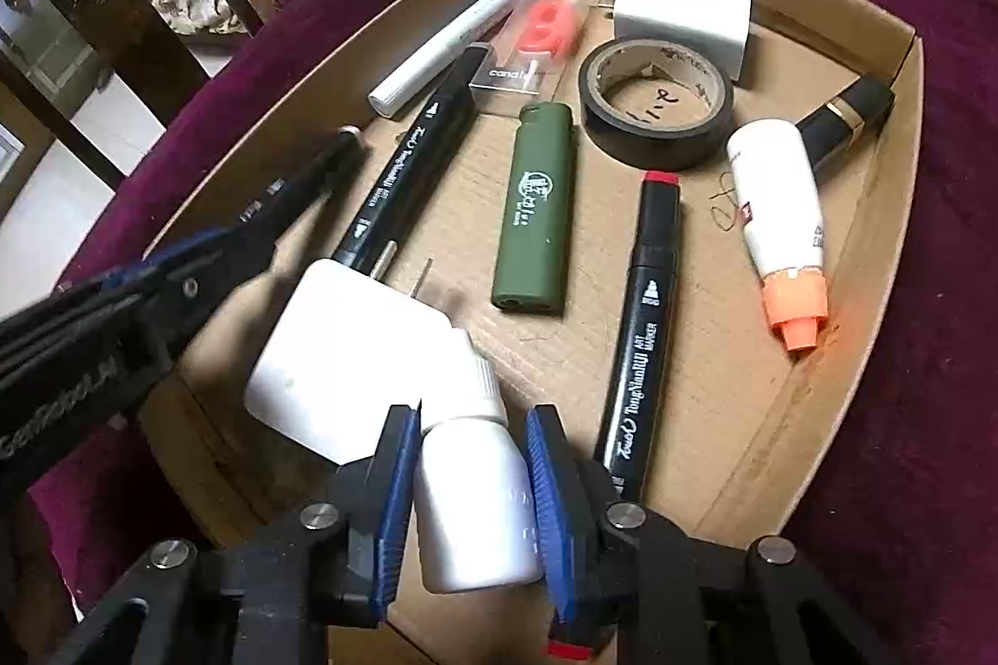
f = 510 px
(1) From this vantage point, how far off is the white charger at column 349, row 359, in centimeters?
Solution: roughly 12.8 centimeters
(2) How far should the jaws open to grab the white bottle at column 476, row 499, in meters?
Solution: roughly 0.021 meters
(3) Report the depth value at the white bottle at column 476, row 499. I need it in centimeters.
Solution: roughly 9.4 centimeters
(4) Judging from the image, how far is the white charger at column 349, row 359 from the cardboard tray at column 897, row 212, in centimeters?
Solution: roughly 16.3 centimeters
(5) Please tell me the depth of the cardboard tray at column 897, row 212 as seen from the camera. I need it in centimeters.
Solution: roughly 10.6 centimeters
